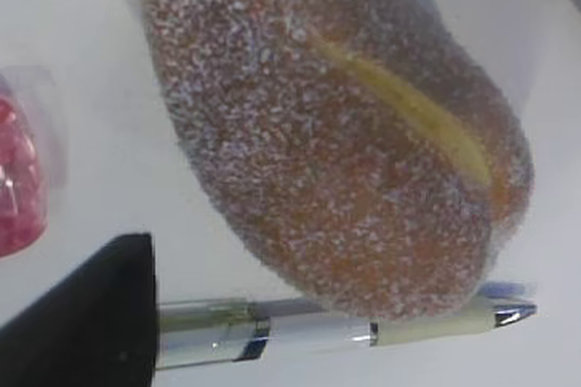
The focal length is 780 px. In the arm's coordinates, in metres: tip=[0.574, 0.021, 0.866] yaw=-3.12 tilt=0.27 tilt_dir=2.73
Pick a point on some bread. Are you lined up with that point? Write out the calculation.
Bread: at (348, 139)
Spot straight below the gripper: (339, 192)
Gap right in the picture ≈ 0.002 m
Gap up in the picture ≈ 0.009 m
Picture right, in the arm's axes = (cos(yaw), sin(yaw)) = (cos(-3.12), sin(-3.12)) = (-1.000, -0.022)
Picture up, in the arm's axes = (-sin(yaw), cos(yaw)) = (0.022, -1.000)
Move = gap right · picture right + gap up · picture up = 0.002 · (-1.000, -0.022) + 0.009 · (0.022, -1.000) = (-0.002, -0.009) m
Goal = tip + move = (0.574, 0.021) + (-0.002, -0.009) = (0.572, 0.012) m
Distance to move = √((-0.002)² + (-0.009)²) = 0.009 m
Lined up (within 0.02 m)? 0.009 < 0.02, so yes
